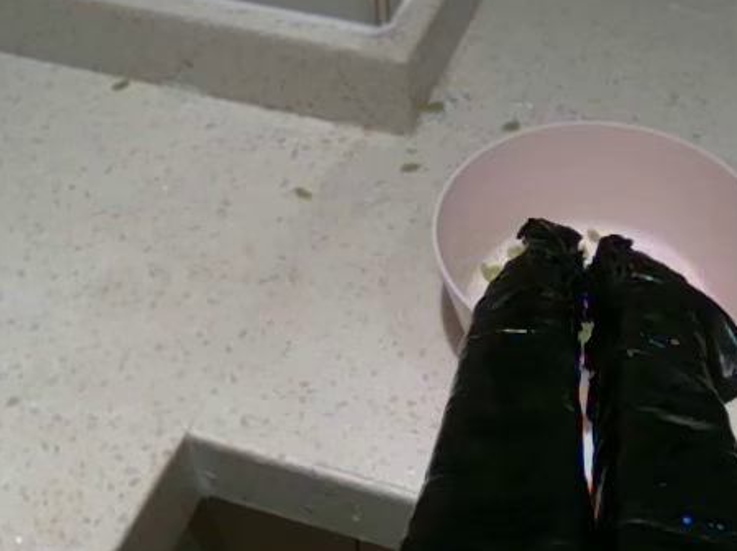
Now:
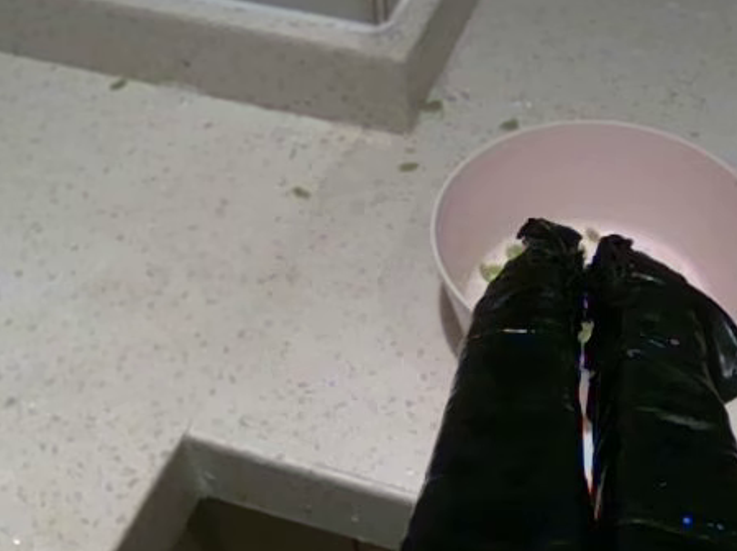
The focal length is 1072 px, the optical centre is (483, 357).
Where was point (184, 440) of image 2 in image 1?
[186, 439]
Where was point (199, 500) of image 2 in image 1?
[201, 500]
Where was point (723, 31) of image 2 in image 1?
[724, 33]
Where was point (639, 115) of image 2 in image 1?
[640, 116]
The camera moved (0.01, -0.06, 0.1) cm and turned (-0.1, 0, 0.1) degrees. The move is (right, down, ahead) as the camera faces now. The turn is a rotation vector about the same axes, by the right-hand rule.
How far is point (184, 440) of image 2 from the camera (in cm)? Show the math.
Match in image 1: (186, 439)
Lens distortion: small
Corrected for the turn = (186, 439) rotated by (0.1, 0, -0.1) degrees = (186, 438)
Shift in x = 186 - 184 = 2 px, too small to triangulate
Estimated depth ≈ 37.0 cm
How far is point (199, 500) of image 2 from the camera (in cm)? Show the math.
Match in image 1: (201, 500)
Lens distortion: small
Corrected for the turn = (201, 500) rotated by (0.1, 0, -0.1) degrees = (201, 499)
Shift in x = 201 - 199 = 2 px, too small to triangulate
Estimated depth ≈ 38.8 cm
